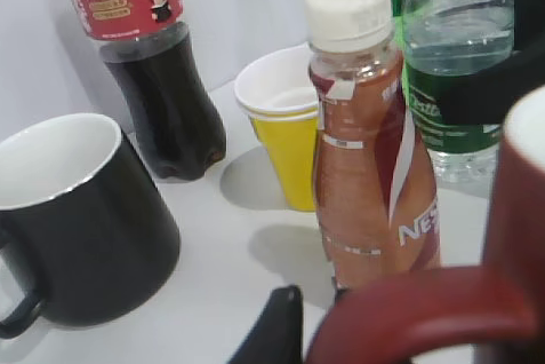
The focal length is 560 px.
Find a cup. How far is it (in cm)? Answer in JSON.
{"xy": [69, 205], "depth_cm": 26.7}
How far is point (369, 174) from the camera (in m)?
0.22
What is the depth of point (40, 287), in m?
0.29
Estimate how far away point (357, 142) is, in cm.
21.7
